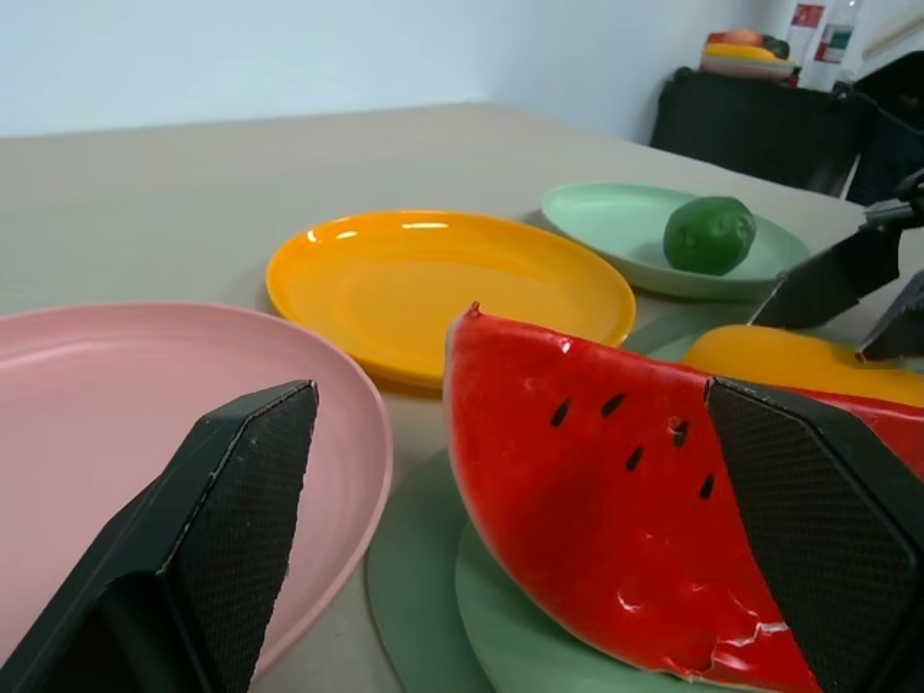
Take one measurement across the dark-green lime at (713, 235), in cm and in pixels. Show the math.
Actual size ≈ 5.3 cm
Endpoints: (665, 231), (753, 239)
Size in the image = √((753 - 665)² + (239 - 231)²) = 88 px
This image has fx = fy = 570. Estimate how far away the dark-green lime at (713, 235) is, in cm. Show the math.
Distance from the camera = focal length · actual size / size in the image = 570 · 5.3 / 88 = 34.3 cm
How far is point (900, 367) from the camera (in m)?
0.200
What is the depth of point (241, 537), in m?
0.072
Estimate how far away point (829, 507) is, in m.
0.069
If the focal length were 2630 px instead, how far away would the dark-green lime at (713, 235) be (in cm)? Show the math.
Distance from the camera = focal length · actual size / size in the image = 2630 · 5.3 / 88 = 158.4 cm
